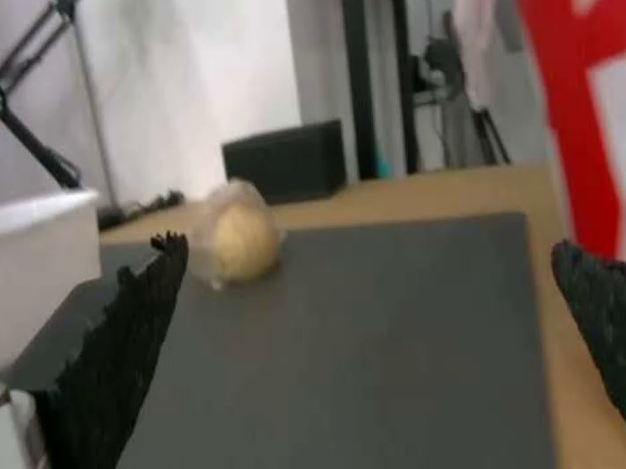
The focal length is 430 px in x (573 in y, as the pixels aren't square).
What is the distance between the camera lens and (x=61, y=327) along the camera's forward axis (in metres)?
0.086

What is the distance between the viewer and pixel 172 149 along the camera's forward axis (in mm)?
1032

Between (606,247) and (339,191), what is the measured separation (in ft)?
2.042

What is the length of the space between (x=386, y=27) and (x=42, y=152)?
98.9 centimetres

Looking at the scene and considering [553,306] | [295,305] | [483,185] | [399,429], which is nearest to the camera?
[399,429]

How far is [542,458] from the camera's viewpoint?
200 mm

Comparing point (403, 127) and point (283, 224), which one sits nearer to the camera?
point (283, 224)

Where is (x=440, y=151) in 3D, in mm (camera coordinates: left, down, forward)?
(-582, -283, 1965)

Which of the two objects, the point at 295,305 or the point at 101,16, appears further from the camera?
the point at 101,16

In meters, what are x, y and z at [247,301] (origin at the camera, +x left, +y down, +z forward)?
(0.068, 0.053, 0.457)

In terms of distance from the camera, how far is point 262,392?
12.25 inches

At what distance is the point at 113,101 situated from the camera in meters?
1.070

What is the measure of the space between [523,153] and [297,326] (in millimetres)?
2915

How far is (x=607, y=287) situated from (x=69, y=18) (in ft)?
3.211

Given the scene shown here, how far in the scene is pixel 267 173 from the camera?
0.802 meters

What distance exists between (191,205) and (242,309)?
0.594 meters

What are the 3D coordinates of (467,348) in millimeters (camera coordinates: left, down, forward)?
(-108, 60, 297)

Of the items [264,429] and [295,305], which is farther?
[295,305]

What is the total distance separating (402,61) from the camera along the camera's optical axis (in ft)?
4.681

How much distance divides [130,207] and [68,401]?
1.082 meters

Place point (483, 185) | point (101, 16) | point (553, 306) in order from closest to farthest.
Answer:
point (553, 306), point (483, 185), point (101, 16)

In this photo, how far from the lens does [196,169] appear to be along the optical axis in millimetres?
1017

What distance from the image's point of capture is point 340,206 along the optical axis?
0.716m
